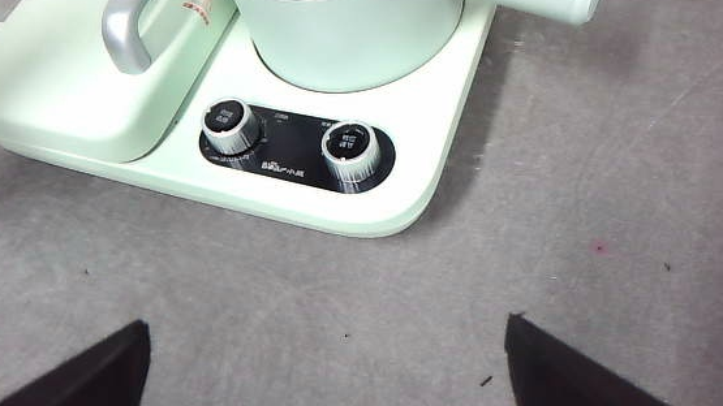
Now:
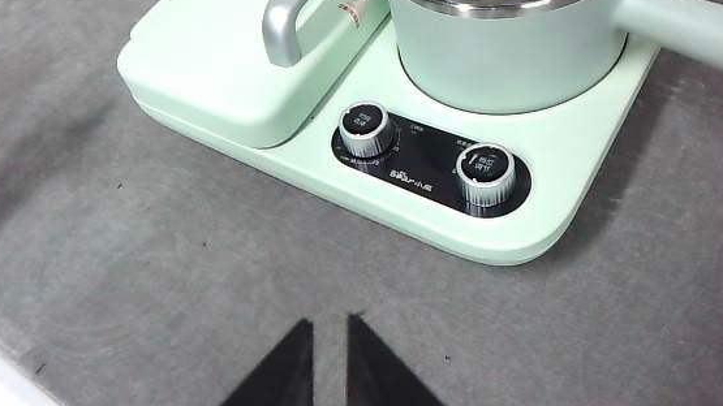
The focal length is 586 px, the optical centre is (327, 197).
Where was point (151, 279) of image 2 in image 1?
[34, 319]
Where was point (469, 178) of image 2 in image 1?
[336, 158]
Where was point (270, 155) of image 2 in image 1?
[137, 167]
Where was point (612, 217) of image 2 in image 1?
[478, 172]
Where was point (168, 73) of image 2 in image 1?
[13, 99]
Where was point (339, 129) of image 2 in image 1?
[203, 129]
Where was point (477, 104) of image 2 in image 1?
[334, 84]
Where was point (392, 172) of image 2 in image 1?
[263, 164]
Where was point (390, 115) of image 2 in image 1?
[252, 107]
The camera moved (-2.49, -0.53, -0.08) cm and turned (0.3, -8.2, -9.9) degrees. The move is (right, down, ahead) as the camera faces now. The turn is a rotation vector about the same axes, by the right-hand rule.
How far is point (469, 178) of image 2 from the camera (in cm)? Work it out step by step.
Same point in image 1: (336, 158)
Lens distortion: small
With the camera's turn undone = (336, 158) rotated by (-0.3, 8.2, 9.9) degrees = (427, 170)
Shift in x = 427 - 469 = -42 px
Pixels from centre = 427 - 327 = 100 px
Depth = (focal length * move right - pixels from centre * move ahead) / shift = (586 * (-2.49) - 100 * (-0.08)) / (-42) = (-1459.14 - (-8)) / (-42) = -1451.14 / (-42) = 34.6 cm
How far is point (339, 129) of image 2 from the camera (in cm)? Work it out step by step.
Same point in image 1: (203, 129)
Lens distortion: small
With the camera's turn undone = (203, 129) rotated by (-0.3, 8.2, 9.9) degrees = (301, 121)
Shift in x = 301 - 339 = -38 px
Pixels from centre = 301 - 327 = -26 px
Depth = (focal length * move right - pixels from centre * move ahead) / shift = (586 * (-2.49) - (-26) * (-0.08)) / (-38) = (-1459.14 - 2.08) / (-38) = -1461.22 / (-38) = 38.5 cm
